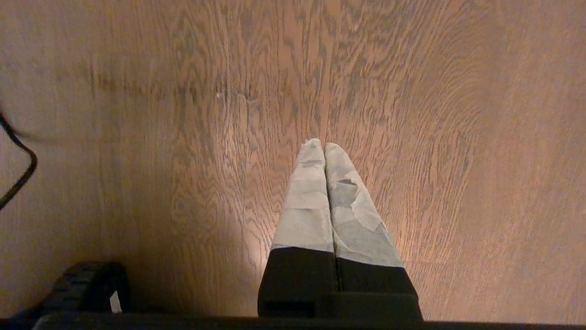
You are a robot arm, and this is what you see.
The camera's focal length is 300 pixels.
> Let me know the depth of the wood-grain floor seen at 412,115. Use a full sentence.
The estimated depth of the wood-grain floor seen at 412,115 from the camera is 0.491m.
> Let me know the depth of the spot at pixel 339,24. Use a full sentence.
The estimated depth of the spot at pixel 339,24 from the camera is 0.455m.
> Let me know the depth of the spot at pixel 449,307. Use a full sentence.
The estimated depth of the spot at pixel 449,307 from the camera is 0.588m.
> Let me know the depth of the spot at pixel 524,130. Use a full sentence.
The estimated depth of the spot at pixel 524,130 from the camera is 0.501m.
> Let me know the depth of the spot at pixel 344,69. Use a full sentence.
The estimated depth of the spot at pixel 344,69 from the camera is 0.471m.
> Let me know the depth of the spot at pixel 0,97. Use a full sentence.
The estimated depth of the spot at pixel 0,97 from the camera is 0.477m.
